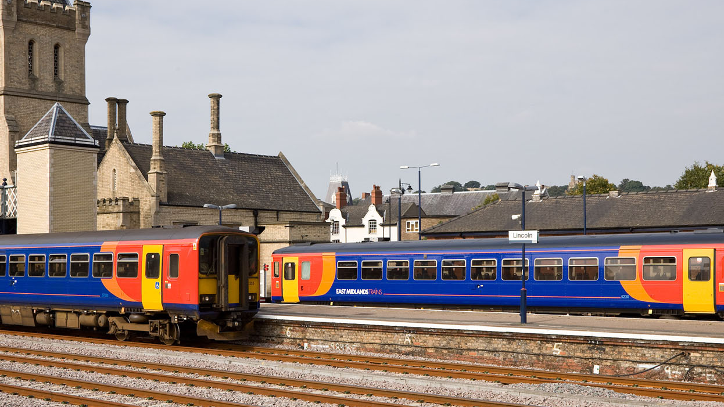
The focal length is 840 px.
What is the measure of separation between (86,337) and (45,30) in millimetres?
41201

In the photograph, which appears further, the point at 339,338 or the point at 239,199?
the point at 239,199

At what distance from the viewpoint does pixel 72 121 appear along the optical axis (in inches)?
1574

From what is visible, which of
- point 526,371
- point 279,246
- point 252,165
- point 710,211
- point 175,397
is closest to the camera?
point 175,397

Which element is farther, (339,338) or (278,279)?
(278,279)

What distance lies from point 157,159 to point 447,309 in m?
30.3

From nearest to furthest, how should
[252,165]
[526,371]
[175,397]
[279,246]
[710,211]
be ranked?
[175,397] < [526,371] < [710,211] < [279,246] < [252,165]

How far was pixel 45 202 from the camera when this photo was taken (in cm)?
3840

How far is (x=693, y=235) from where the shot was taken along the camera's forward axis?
987 inches

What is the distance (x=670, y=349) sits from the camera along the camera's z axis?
18395 mm

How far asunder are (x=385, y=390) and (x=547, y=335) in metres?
6.06

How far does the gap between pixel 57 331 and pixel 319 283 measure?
10368 mm

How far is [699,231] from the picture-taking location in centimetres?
2534

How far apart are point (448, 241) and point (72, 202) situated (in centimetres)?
1910

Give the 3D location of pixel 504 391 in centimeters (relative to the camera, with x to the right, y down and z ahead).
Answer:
(269, 354, 1591)

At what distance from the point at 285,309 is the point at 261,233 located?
2215 cm

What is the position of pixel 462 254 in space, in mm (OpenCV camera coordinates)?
(3476, 1760, 29335)

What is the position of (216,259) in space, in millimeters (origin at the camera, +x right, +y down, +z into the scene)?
(-3941, 1530, 22793)

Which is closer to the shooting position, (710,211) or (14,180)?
(710,211)

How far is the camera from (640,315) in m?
26.5

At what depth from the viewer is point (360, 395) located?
1547cm

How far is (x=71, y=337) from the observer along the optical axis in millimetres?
26009

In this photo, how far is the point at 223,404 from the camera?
1397cm
